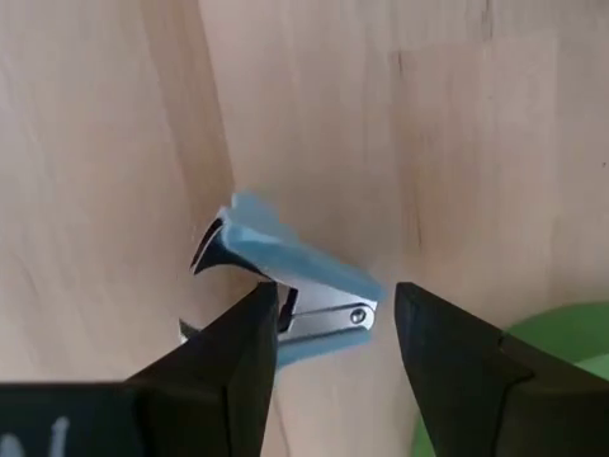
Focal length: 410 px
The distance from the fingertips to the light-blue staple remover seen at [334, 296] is 0.3 inches.
